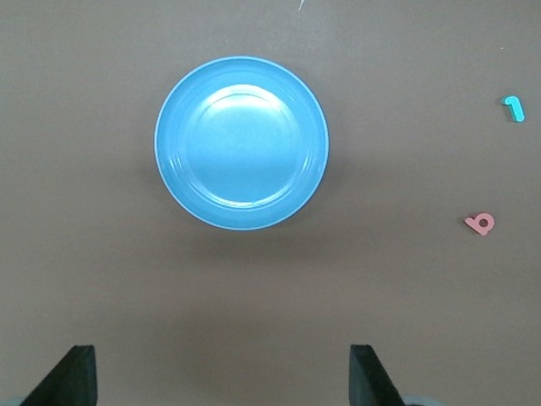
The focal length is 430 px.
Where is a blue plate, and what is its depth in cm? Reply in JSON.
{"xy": [241, 139], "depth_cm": 50.9}
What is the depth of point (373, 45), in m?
0.488
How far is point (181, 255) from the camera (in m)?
0.545
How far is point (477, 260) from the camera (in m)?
0.535
